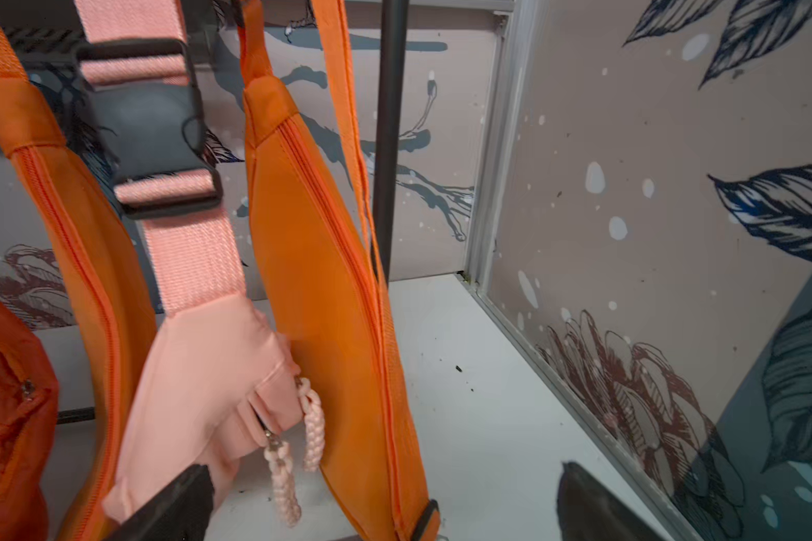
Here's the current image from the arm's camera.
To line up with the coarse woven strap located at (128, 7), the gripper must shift left.
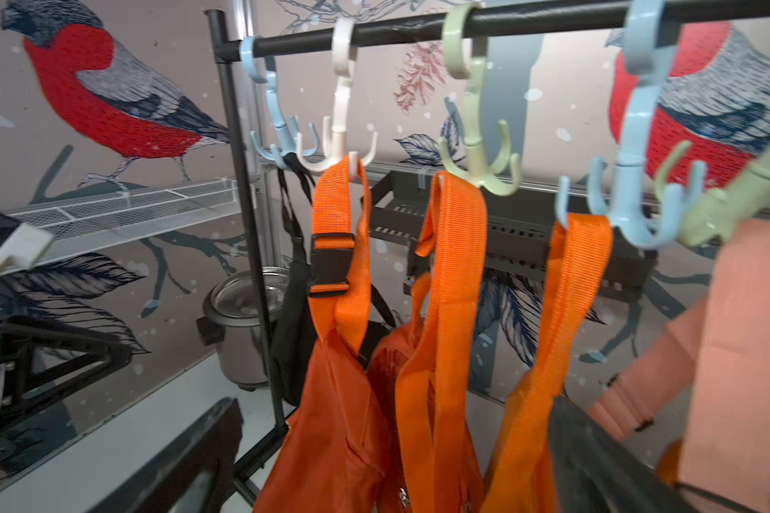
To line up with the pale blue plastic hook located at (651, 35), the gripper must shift right.
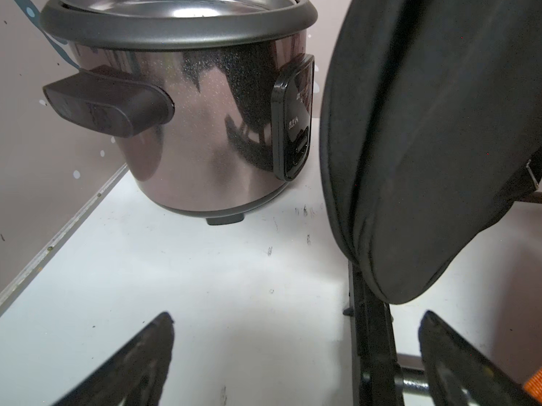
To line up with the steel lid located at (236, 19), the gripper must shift left.
